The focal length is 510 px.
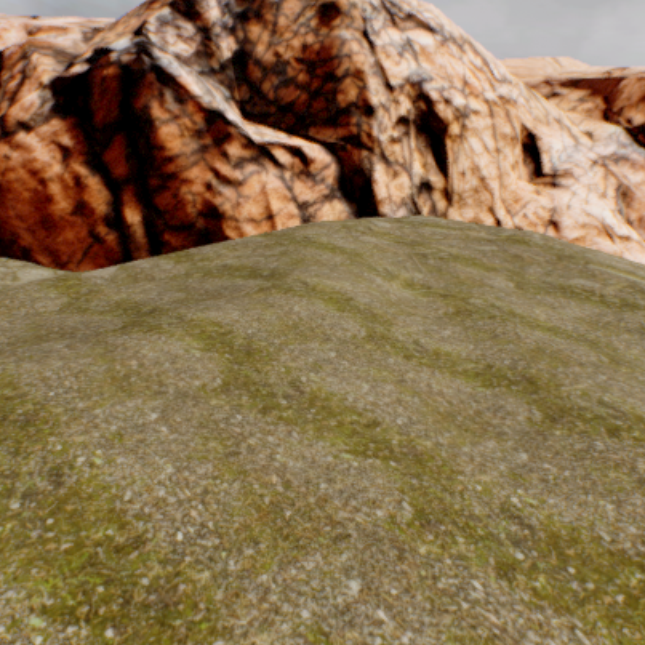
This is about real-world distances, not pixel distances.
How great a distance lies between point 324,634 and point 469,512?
2.04 meters

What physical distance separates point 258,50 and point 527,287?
1606 centimetres

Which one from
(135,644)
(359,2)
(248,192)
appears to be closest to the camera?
(135,644)

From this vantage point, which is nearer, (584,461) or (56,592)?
(56,592)

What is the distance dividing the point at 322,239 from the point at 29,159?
13224mm

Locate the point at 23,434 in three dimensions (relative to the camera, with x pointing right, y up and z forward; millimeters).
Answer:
(-3124, -1170, 5218)

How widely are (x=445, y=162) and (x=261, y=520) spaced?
21.7 meters

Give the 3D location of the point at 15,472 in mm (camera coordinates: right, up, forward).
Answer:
(-2836, -1389, 4605)

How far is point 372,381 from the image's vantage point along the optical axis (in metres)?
7.27

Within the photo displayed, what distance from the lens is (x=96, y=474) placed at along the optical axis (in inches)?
185

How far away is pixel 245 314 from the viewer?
9.06m

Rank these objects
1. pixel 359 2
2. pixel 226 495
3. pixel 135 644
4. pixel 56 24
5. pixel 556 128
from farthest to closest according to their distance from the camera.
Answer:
pixel 556 128 > pixel 56 24 > pixel 359 2 > pixel 226 495 > pixel 135 644

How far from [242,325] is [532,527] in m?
5.41

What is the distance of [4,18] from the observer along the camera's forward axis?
23.9m

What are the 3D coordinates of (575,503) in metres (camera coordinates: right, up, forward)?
(2.47, -1.78, 5.06)

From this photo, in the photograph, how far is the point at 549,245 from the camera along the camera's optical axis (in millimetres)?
16886

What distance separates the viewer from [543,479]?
17.9 feet

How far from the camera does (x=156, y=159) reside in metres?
19.6

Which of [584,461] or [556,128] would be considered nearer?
[584,461]

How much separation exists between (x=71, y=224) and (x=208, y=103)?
7.22 m

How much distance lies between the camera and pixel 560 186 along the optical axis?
28.9m

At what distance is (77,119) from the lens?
799 inches

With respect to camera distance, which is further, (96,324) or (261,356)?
(96,324)
